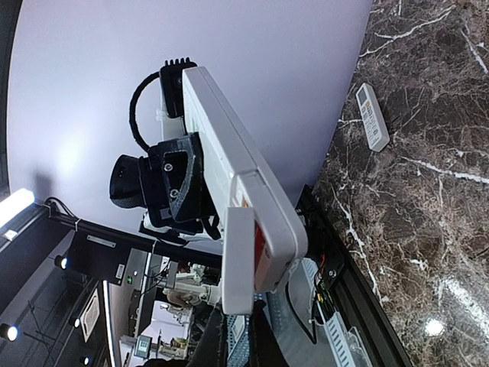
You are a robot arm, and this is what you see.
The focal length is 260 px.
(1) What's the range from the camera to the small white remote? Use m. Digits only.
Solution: 0.383
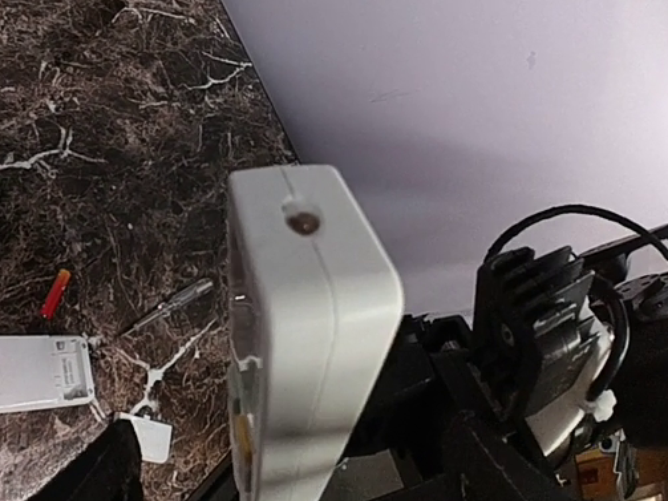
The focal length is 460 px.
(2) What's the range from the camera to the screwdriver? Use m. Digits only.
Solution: 0.448
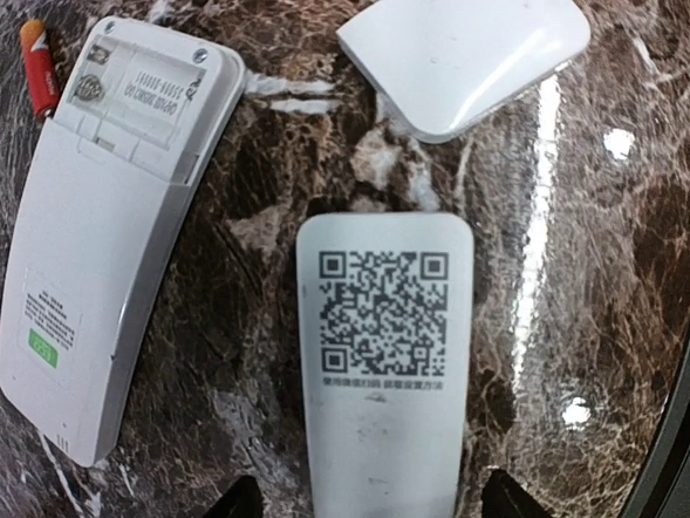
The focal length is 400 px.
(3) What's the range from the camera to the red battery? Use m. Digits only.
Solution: 0.092
